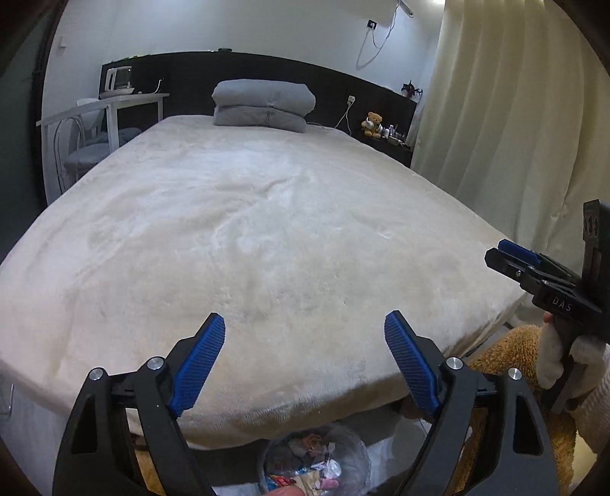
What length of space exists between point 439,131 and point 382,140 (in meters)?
0.56

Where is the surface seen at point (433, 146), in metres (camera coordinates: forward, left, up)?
(1.715, -1.127, 0.954)

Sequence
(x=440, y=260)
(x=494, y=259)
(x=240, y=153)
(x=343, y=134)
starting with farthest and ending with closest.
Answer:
(x=343, y=134)
(x=240, y=153)
(x=440, y=260)
(x=494, y=259)

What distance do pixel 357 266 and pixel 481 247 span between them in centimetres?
44.7

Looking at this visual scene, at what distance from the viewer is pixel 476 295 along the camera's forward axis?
0.38m

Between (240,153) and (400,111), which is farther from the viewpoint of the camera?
(400,111)

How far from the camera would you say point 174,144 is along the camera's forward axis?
72.5 cm

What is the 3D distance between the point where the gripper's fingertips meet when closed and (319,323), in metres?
0.14

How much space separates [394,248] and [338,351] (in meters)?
0.23

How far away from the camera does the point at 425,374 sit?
0.07 meters

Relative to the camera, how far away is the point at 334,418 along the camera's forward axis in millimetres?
265

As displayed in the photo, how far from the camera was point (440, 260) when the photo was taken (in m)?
0.42

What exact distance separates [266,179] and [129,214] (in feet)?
1.05

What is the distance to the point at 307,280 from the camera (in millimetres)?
299

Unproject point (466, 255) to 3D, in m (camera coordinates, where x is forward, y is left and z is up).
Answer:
(0.466, -0.377, -0.003)

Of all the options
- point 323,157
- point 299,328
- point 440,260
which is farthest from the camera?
point 323,157

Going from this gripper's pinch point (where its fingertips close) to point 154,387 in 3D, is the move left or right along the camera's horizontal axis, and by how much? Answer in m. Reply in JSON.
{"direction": "left", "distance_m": 0.050}

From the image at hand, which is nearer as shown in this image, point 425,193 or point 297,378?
point 297,378

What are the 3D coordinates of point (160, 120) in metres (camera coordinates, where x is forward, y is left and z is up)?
(1.403, 1.179, 1.079)

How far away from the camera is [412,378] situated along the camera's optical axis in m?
0.08

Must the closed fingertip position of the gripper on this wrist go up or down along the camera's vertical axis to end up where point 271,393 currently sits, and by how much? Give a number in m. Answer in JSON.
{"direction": "down", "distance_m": 0.099}

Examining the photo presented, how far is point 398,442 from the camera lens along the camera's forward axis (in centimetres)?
50.1

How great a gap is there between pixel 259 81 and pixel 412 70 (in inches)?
67.41

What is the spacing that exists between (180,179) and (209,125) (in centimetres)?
98.6

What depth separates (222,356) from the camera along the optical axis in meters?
0.20

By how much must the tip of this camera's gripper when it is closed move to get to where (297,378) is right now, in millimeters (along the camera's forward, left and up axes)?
(83, 9, -90)

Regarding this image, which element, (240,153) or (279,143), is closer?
(240,153)
